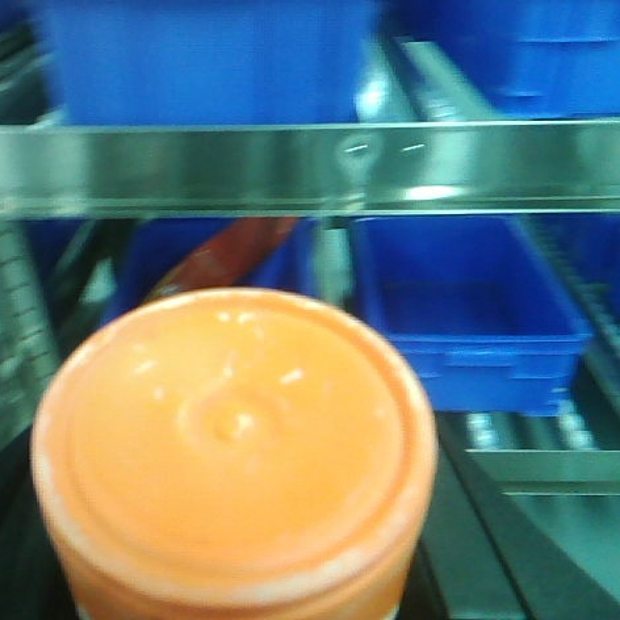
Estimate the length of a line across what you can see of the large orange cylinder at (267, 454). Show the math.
Physical span ≈ 5.1 cm
Endpoints: (32, 454), (436, 454)
Span in the image = 436 − 32 = 404 px
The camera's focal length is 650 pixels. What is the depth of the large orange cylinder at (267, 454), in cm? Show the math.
Distance from the camera = focal length × physical span ÷ span in the image = 650 × 5.1 ÷ 404 = 8.2 cm
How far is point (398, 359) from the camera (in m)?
0.094
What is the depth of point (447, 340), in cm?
97.9
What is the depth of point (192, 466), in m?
0.081
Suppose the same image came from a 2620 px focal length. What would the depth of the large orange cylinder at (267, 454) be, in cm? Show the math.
Distance from the camera = focal length × physical span ÷ span in the image = 2620 × 5.1 ÷ 404 = 33.1 cm
